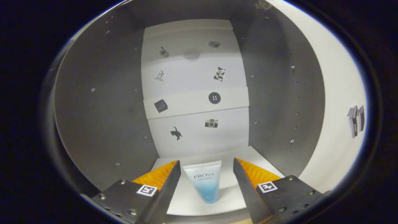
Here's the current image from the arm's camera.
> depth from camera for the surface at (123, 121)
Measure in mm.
approximately 210 millimeters
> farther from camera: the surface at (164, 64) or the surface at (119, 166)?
the surface at (164, 64)
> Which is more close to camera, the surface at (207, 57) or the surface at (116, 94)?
the surface at (116, 94)
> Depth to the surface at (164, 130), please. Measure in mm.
approximately 348 millimeters
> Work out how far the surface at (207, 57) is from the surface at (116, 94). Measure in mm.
approximately 296 millimeters
